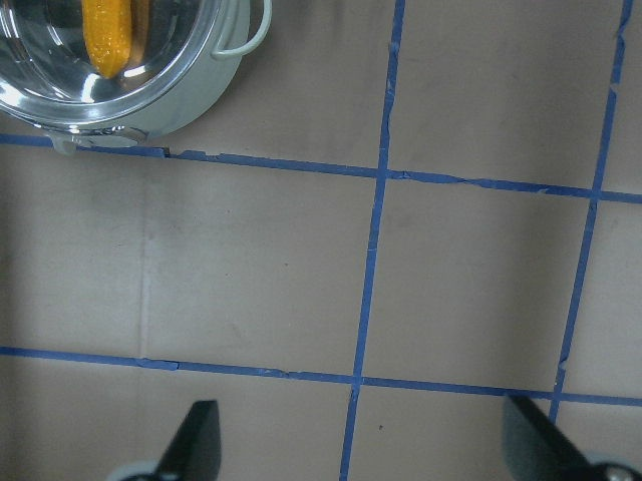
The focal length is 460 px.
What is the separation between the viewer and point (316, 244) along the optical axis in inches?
20.27

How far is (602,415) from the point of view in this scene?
55.4 cm

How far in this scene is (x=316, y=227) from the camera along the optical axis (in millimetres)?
512

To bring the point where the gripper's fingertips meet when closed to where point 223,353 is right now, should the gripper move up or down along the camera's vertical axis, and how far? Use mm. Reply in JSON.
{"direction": "down", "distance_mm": 73}

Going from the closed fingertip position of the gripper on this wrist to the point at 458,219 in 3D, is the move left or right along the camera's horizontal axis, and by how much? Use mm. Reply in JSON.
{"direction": "right", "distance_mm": 135}

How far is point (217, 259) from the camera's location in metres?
0.515

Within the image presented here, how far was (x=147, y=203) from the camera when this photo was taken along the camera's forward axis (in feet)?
1.653

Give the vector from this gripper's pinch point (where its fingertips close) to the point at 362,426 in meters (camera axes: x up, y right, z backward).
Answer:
(-0.165, 0.031, -0.391)

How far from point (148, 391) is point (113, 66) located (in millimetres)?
355

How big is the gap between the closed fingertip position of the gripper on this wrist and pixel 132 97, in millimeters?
309

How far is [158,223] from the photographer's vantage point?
50.7 centimetres

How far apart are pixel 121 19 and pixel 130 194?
0.584 ft

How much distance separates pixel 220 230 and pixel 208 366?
0.159 meters

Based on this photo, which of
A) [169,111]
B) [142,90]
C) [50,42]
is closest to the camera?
[142,90]

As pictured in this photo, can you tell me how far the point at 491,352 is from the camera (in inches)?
21.22

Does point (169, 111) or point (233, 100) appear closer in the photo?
point (169, 111)

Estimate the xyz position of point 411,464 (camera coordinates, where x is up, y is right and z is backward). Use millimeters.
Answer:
(-275, 102, -559)

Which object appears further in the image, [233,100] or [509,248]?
[509,248]

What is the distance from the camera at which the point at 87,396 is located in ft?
1.762

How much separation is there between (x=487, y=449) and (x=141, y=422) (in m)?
0.413

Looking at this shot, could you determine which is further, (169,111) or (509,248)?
(509,248)

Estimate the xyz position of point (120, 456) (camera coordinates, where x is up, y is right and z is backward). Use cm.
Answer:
(-26.1, -24.6, -55.0)

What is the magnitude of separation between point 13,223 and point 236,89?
0.934ft

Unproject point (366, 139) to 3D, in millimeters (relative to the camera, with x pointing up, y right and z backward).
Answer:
(105, 42, -498)

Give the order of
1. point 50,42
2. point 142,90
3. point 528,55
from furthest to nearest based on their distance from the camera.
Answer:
point 528,55
point 50,42
point 142,90

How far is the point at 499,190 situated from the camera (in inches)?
20.06

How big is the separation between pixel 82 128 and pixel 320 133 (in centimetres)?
22.8
